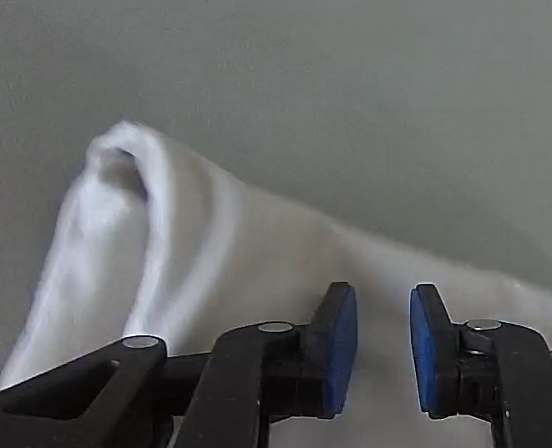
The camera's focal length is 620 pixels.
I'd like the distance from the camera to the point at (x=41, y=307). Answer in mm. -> About 146 mm.
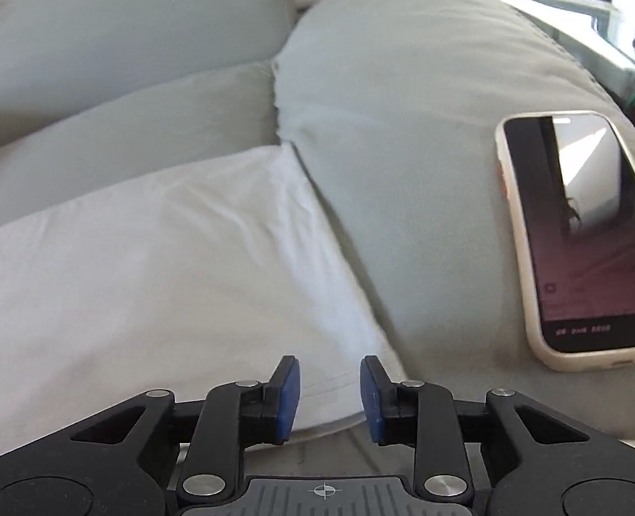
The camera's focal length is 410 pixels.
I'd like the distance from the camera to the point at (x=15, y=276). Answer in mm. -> About 277 mm.
